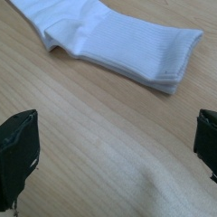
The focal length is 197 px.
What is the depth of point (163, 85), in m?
0.175
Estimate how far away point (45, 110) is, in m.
0.175
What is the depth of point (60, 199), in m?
0.141
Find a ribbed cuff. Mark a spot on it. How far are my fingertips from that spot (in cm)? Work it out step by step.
Where the fingertips would meet: pixel (115, 119), depth ≈ 11.2 cm
Ribbed cuff: pixel (135, 44), depth ≈ 19.8 cm
Ahead = object depth - fingertip depth = 19.8 - 11.2 = 8.6 cm
Right of the fingertips ≈ 2.7 cm
Down from the fingertips ≈ -7.1 cm
Total distance = √(ahead² + right² + down²) = √(8.6² + 2.7² + (-7.1)²) = 11.5 cm
